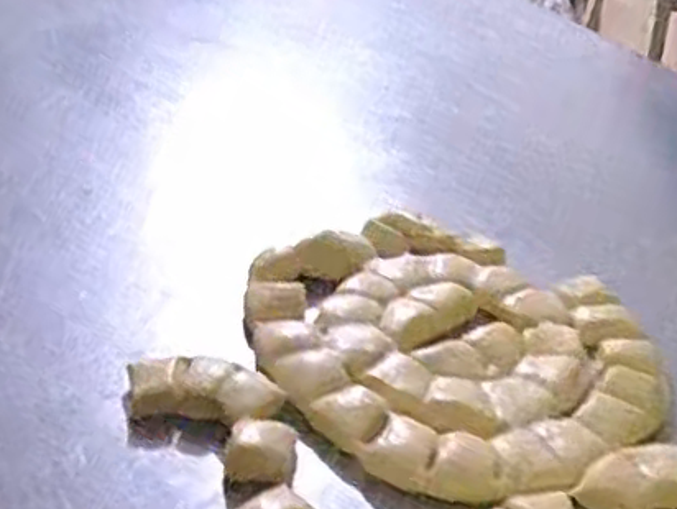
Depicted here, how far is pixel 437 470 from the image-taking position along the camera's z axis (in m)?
0.594

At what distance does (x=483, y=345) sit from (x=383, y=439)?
0.132m

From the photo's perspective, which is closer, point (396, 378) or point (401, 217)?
point (396, 378)

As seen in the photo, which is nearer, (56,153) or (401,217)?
(401,217)

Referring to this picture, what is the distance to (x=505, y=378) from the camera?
675 millimetres

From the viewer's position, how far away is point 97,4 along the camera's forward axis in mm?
1322

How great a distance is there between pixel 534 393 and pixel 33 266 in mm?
826

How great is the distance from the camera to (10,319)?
1257mm

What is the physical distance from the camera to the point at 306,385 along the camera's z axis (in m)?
0.655

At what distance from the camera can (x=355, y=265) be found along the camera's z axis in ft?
2.620

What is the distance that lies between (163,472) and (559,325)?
0.322 meters

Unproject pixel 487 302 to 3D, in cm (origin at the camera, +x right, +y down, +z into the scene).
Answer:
(12.2, 4.0, 76.3)

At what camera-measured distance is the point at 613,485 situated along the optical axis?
0.595m

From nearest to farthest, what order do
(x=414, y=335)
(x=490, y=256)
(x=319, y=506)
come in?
(x=319, y=506) < (x=414, y=335) < (x=490, y=256)

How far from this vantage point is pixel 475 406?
2.146 ft

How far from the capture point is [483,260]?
807mm

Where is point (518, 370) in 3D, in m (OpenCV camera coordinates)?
(0.133, 0.086, 0.684)

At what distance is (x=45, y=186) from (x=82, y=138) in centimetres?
8.5

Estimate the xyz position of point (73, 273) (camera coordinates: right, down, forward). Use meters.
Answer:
(-0.361, 0.026, 1.273)

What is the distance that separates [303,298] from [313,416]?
0.441 ft

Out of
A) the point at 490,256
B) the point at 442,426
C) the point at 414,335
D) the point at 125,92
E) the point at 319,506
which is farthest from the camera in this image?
the point at 125,92

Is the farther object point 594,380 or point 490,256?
point 490,256

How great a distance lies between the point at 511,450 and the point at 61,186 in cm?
86.9
